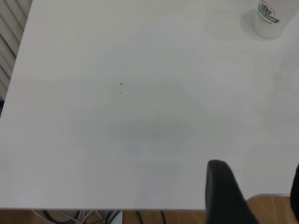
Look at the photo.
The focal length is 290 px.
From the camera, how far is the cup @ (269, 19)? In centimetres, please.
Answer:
Roughly 55.6 cm.
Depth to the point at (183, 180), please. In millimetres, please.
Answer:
Roughly 491 mm.
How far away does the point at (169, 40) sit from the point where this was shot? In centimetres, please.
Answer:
Roughly 61.3 cm.
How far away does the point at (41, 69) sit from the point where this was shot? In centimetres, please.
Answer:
Roughly 58.9 cm.
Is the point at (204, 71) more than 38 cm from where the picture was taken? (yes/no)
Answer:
Yes.
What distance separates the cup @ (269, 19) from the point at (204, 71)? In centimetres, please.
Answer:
Roughly 15.6 cm.
